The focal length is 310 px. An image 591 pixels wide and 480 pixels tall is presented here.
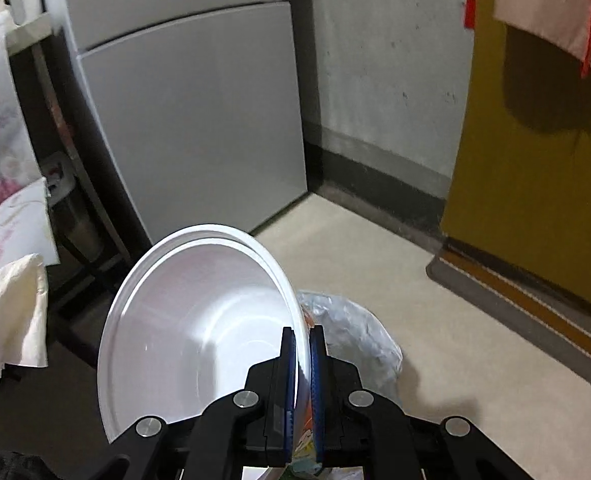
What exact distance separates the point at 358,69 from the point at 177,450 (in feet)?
2.735

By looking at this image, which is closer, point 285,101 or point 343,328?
point 343,328

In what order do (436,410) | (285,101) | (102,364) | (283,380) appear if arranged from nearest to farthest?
(283,380)
(102,364)
(436,410)
(285,101)

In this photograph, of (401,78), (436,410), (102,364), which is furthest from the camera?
(401,78)

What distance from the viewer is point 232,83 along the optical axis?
61.7 centimetres

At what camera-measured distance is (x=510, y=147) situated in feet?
1.532

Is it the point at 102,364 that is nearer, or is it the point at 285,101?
the point at 102,364

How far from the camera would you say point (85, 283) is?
73.4 centimetres

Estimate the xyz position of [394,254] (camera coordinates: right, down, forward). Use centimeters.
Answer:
(26.1, 3.7, 80.1)

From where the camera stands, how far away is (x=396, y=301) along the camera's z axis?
69.3cm

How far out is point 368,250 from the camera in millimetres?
816

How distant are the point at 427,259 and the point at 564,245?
0.373 metres

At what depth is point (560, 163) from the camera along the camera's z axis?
0.402m

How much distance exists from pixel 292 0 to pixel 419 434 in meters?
0.949

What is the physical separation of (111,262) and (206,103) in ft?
1.628

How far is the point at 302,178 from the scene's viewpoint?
94.6 cm

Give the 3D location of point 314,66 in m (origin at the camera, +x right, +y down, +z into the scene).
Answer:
(0.052, -0.493, 0.792)

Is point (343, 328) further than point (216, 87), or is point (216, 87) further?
point (216, 87)

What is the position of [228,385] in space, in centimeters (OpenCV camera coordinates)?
(-4.1, 8.6, 17.0)

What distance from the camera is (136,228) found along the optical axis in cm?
65.2

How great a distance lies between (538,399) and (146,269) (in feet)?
2.450

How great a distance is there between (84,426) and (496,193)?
1.072 meters

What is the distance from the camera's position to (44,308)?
107mm
